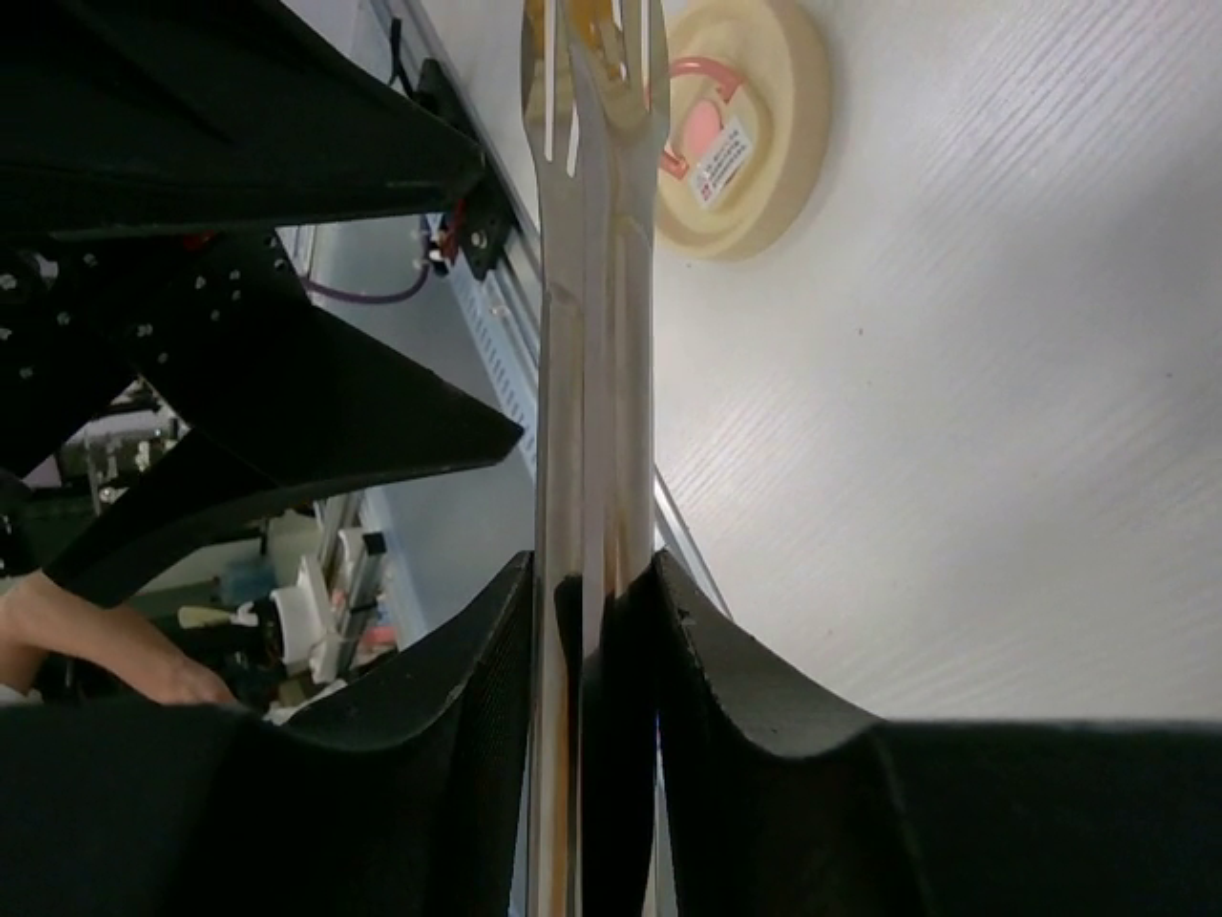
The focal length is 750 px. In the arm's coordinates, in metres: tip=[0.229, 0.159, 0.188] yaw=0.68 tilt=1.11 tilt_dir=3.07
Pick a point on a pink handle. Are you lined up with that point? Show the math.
Pink handle: at (711, 67)
Where the gripper would land, going straight down: (1036, 465)
Offset right in the image: about -0.155 m
Offset up in the image: about 0.155 m
Image right, in the arm's axes = (cos(yaw), sin(yaw)) = (cos(0.68), sin(0.68)) = (0.778, 0.629)
Image up, in the arm's axes = (-sin(yaw), cos(yaw)) = (-0.629, 0.778)
Move = offset right * image right + offset up * image up = -0.155 * (0.778, 0.629) + 0.155 * (-0.629, 0.778) = (-0.218, 0.023) m
New position = tip + move = (0.229, 0.159) + (-0.218, 0.023) = (0.011, 0.182) m
Length of the move = sqrt((-0.218)^2 + 0.023^2) = 0.219 m
Lined up (within 0.02 m)? 0.219 >= 0.02, so no
